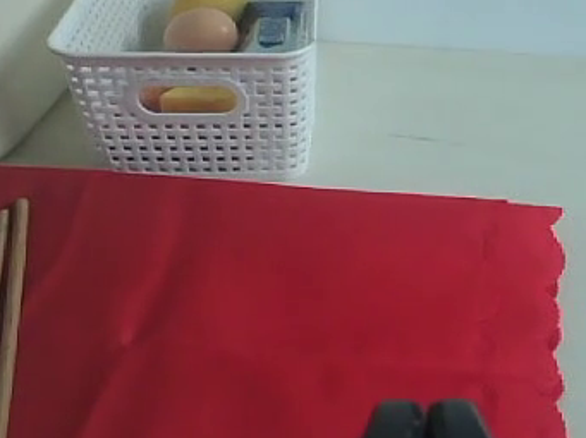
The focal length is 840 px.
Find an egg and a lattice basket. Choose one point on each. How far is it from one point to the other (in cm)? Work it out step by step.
Egg: at (195, 30), depth ≈ 57.8 cm
Lattice basket: at (103, 36), depth ≈ 55.8 cm
Difference across the image ≈ 5.5 cm
Depth difference = 57.8 - 55.8 = 2.0 cm
Distance = √(difference across the image² + depth difference²) = √(5.5² + 2.0²) = 5.9 cm
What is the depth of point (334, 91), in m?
0.620
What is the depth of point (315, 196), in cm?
48.6
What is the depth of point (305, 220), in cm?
47.3
